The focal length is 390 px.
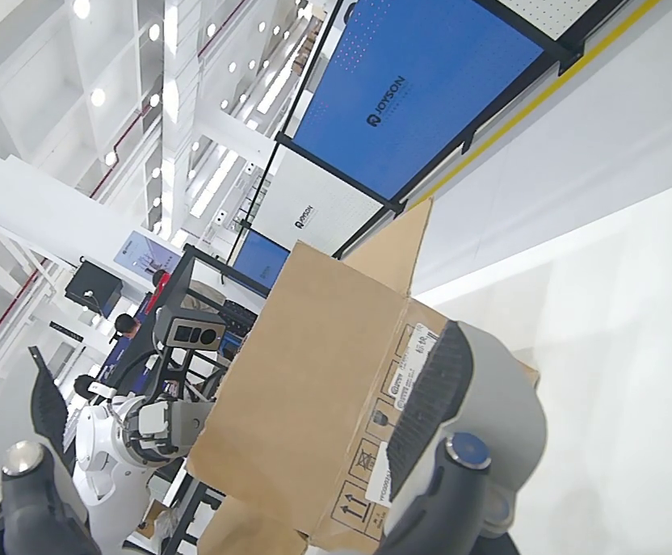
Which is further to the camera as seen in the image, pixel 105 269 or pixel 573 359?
pixel 105 269

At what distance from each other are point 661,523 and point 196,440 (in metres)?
0.318

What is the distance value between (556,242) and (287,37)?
6.756 meters

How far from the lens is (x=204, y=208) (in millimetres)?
5812

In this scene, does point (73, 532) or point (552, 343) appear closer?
point (73, 532)

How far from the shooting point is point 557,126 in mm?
1945

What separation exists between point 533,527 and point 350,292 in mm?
242

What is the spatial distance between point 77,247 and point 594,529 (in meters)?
4.131

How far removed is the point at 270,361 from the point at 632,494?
272mm

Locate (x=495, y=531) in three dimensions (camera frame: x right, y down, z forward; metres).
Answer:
(0.031, 0.050, 0.079)

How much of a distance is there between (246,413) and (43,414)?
0.247 meters

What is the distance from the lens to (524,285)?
1.705 feet

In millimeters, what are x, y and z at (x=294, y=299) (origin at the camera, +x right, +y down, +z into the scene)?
(-37, 22, 350)

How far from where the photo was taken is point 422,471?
75mm

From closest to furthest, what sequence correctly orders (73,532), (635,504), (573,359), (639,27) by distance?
(73,532)
(635,504)
(573,359)
(639,27)

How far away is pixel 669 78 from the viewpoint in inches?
57.17

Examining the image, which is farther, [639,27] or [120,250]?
[120,250]

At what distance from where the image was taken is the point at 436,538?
0.207 ft

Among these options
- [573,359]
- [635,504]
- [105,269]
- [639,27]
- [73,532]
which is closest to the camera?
[73,532]

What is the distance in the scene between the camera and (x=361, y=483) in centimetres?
32.5

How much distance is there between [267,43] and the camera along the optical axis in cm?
610.9

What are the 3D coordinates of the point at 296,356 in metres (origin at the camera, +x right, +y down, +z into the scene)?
(-0.034, 0.070, 0.336)

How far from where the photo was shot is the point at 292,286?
35.4cm
